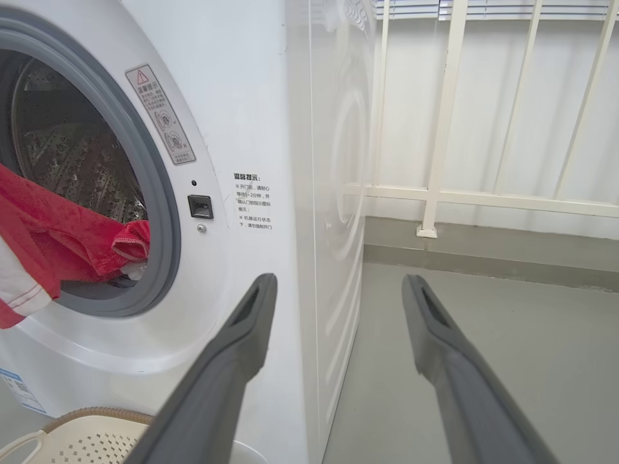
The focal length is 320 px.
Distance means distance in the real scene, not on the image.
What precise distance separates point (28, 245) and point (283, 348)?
0.837ft

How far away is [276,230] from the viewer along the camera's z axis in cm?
26.8

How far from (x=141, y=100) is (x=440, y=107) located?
3.195 feet

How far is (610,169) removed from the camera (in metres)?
1.009

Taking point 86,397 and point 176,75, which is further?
point 86,397

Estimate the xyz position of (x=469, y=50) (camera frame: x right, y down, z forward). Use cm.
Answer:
(53.3, -60.9, 106.3)

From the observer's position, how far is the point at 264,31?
21.4 centimetres

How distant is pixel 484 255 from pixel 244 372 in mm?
1129

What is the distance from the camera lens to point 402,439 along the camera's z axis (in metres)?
0.540

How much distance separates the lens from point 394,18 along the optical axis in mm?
1053

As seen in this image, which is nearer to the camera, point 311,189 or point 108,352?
point 311,189

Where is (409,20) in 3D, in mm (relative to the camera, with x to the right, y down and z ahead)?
(327, -698, 1064)

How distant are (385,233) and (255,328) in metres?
1.169

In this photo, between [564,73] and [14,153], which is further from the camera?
[564,73]

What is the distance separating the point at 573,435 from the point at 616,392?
189mm

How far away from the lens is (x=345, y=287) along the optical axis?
544 millimetres

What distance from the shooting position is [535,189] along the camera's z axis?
1.121m

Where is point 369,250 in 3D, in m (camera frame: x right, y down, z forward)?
(0.217, 0.067, 1.141)

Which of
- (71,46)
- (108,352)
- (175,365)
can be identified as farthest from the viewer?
(108,352)

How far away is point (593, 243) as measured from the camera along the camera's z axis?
110.0 centimetres

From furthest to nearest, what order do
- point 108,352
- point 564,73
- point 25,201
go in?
1. point 564,73
2. point 108,352
3. point 25,201

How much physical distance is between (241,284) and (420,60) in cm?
110.4

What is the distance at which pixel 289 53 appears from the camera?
220 millimetres
